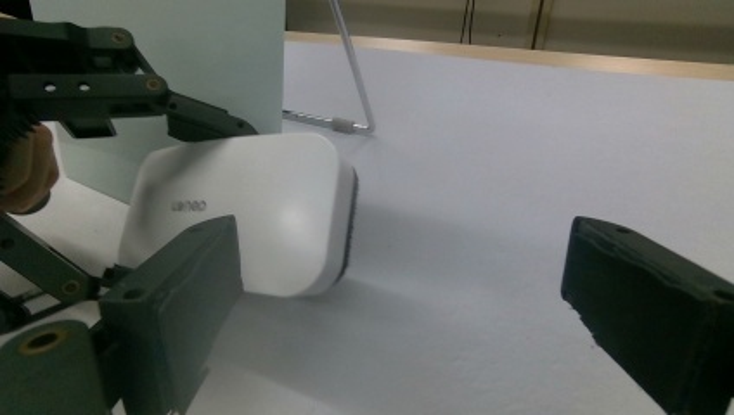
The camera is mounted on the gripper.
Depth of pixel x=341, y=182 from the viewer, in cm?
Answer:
roughly 13.7 cm
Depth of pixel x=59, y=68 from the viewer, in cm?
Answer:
roughly 14.6 cm
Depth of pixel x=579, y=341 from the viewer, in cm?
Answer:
roughly 15.3 cm
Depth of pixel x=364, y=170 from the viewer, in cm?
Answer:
roughly 25.9 cm
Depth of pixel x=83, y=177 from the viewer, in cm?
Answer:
roughly 26.9 cm
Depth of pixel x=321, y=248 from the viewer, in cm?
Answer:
roughly 12.8 cm
